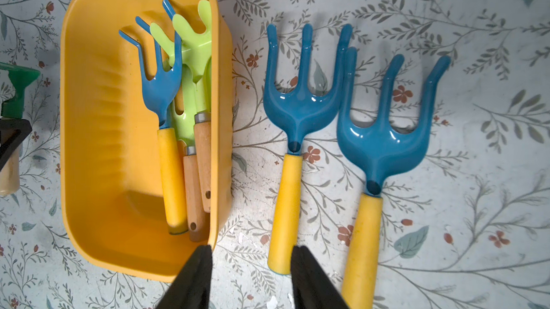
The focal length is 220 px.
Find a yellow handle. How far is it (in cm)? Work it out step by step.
Location: (283, 239)
Endpoints: (275, 212), (299, 216)
Apparent size = sqrt((299 - 275)^2 + (216 - 212)^2) = 24 px
True size ≈ 2.3 cm
Depth = focal length * true size / apparent size = 220 * 2.3 / 24 = 21.1 cm
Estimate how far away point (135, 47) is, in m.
0.269
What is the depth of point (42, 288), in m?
0.320
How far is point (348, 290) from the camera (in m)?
0.190
